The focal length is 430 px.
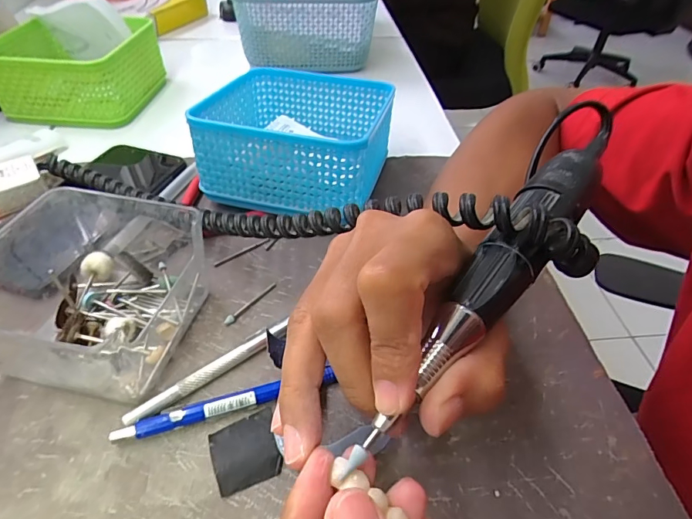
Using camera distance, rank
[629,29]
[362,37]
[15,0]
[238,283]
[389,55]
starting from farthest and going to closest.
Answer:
[629,29], [15,0], [389,55], [362,37], [238,283]

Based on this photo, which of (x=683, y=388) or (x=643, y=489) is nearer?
(x=643, y=489)

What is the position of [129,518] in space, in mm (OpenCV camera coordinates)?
(-94, 112, 187)

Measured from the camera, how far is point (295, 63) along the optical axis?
1.673 feet

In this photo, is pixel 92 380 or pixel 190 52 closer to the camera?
pixel 92 380

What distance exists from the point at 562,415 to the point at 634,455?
0.035 m

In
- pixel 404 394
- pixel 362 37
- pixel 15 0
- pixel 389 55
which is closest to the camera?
pixel 404 394

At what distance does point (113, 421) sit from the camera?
0.216 m

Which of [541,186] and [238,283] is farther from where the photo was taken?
[238,283]

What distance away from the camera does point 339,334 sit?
5.80 inches

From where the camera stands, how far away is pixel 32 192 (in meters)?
0.327

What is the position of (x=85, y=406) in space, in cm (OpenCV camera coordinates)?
(-13.4, 7.5, 22.1)

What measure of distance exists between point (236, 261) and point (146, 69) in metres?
0.290

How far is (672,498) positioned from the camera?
0.198m

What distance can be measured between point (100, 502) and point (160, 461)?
0.027 m

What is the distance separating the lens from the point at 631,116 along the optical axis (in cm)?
31.2

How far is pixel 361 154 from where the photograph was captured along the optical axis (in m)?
0.281

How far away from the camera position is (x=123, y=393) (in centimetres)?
22.4

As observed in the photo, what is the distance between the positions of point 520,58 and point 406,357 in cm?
130.9

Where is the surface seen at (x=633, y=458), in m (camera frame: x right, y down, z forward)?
(0.139, 0.096, 0.211)

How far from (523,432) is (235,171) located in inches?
9.42

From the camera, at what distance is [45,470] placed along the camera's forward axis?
0.656 feet

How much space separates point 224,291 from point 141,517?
0.424 feet
